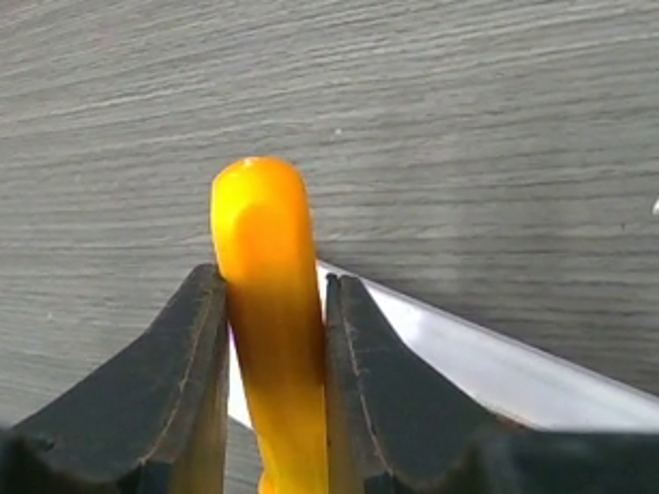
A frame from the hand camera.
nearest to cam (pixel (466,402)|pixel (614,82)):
pixel (466,402)
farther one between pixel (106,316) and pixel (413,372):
pixel (106,316)
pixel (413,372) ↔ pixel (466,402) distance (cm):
1.0
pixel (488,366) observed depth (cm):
19.0
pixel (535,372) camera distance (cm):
18.3
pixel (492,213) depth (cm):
21.3
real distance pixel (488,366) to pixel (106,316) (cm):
15.3
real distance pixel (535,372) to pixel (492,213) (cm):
4.6
